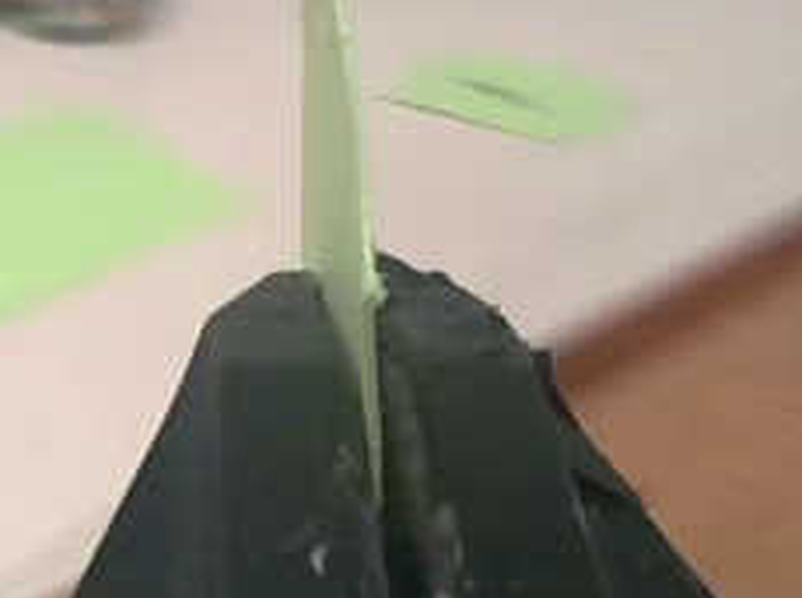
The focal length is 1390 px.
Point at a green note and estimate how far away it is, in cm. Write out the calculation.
Pixel: (551, 103)
Edge pixels: (410, 70), (622, 120)
Apparent size = √((622 - 410)² + (120 - 70)²) = 218 px
Actual size ≈ 8.2 cm
Distance = focal length × actual size / apparent size = 1390 × 8.2 / 218 = 52.3 cm
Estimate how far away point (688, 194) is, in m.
0.445
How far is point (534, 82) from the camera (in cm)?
52.6
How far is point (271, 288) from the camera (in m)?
0.092
